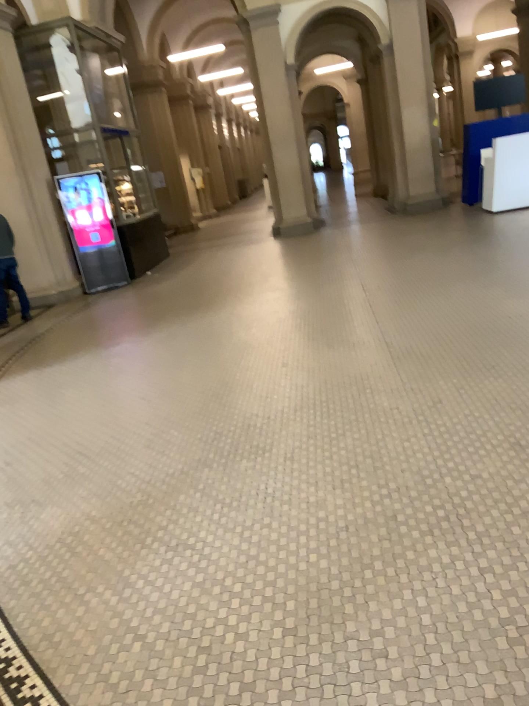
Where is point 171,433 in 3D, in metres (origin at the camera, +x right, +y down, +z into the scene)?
(-0.57, 0.50, 3.57)

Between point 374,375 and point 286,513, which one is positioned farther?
point 374,375

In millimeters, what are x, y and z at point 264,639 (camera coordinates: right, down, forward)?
(-3, 923, 1882)

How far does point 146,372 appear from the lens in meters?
4.79

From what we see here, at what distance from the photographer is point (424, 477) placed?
8.53 feet

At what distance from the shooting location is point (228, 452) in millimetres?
3182

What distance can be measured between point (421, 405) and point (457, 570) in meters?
1.38

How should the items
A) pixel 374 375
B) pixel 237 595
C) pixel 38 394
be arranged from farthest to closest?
pixel 38 394
pixel 374 375
pixel 237 595

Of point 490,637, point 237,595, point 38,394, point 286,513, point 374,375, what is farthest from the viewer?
point 38,394

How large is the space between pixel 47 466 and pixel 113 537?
3.50ft

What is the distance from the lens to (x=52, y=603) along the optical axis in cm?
224

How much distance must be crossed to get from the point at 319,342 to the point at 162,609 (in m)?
2.89

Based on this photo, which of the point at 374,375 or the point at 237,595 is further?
the point at 374,375

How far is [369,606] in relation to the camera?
6.35 ft

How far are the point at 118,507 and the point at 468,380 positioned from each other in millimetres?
2116

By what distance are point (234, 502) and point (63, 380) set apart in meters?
2.81

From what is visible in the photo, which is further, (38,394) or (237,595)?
(38,394)

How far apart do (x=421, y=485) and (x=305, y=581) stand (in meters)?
0.73

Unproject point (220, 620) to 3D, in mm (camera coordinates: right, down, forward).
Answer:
(-153, 914, 1997)

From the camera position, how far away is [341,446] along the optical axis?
301 centimetres

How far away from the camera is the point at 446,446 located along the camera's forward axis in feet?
9.25

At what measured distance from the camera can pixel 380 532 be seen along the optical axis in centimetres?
229

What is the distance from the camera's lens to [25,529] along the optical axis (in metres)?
2.81
